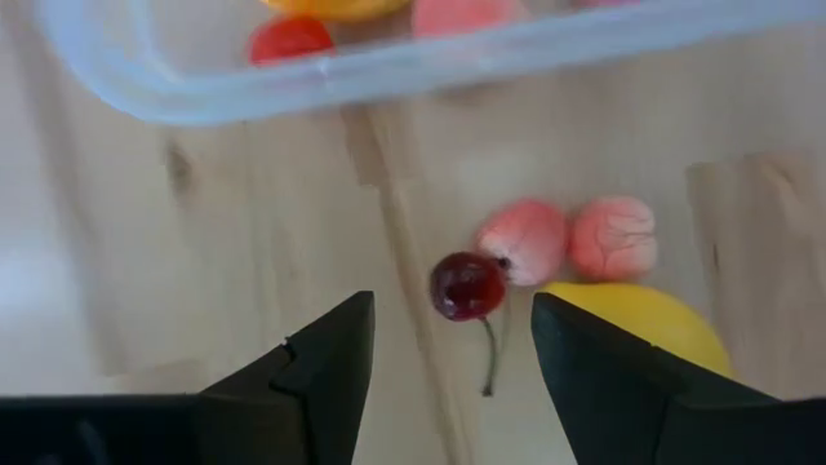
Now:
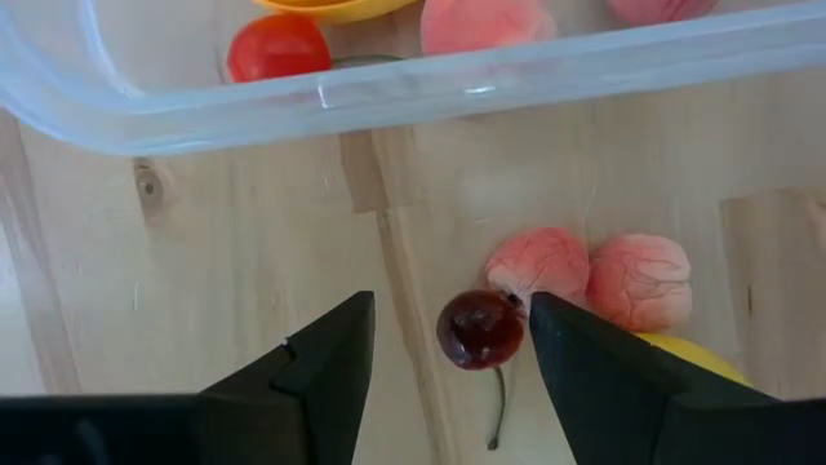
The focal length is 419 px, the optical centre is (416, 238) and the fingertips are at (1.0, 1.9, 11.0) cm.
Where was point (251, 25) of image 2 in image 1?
[267, 25]
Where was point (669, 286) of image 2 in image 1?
[636, 237]
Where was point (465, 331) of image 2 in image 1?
[453, 284]
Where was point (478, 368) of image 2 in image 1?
[465, 319]
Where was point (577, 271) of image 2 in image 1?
[557, 232]
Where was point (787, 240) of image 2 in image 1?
[749, 202]
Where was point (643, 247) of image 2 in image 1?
[614, 205]
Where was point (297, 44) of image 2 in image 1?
[307, 40]
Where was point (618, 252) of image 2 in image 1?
[593, 212]
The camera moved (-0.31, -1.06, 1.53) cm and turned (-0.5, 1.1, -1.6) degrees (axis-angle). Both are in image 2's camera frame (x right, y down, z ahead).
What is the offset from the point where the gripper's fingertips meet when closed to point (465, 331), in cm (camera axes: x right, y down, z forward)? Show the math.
Match in image 1: (453, 284)
Lens distortion: small
Without the rotation = (453, 284) rotated by (0.5, -1.1, 1.6) degrees = (444, 281)
Parallax in y = 281 - 331 = -50 px
Pixels from centre = 281 - 238 = 43 px
Depth = (focal length * move down - pixels from centre * move ahead) / parallax = (419 * (-1.06) - 43 * 1.53) / (-50) = (-444.14 - 65.79) / (-50) = -509.93 / (-50) = 10.2 cm
Right of the camera = (x - centre x) * depth / focal length = (465 - 416) * 10.2 / 419 = 1.2 cm
Down from the camera = (y - centre y) * depth / focal length = (331 - 238) * 10.2 / 419 = 2.3 cm
Offset = (right, down, depth) - fingertips = (1.2, 2.3, 10.2) - (1.0, 1.9, 11.0) = (0.2, 0.4, -0.8) cm
If I closed now, would that point be between the fingertips? yes
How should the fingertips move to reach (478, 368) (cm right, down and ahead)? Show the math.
Match in image 1: (465, 319)
Lens distortion: small
Without the rotation = (465, 319) rotated by (0.5, -1.1, 1.6) degrees = (455, 316)
Parallax in y = 316 - 368 = -52 px
Pixels from centre = 316 - 238 = 78 px
Depth = (focal length * move down - pixels from centre * move ahead) / parallax = (419 * (-1.06) - 78 * 1.53) / (-52) = (-444.14 - 119.34) / (-52) = -563.48 / (-52) = 10.8 cm
Right of the camera = (x - centre x) * depth / focal length = (478 - 416) * 10.8 / 419 = 1.6 cm
Down from the camera = (y - centre y) * depth / focal length = (368 - 238) * 10.8 / 419 = 3.4 cm
Offset = (right, down, depth) - fingertips = (1.6, 3.4, 10.8) - (1.0, 1.9, 11.0) = (0.6, 1.5, -0.2) cm
If I closed now, would that point be between the fingertips? maybe
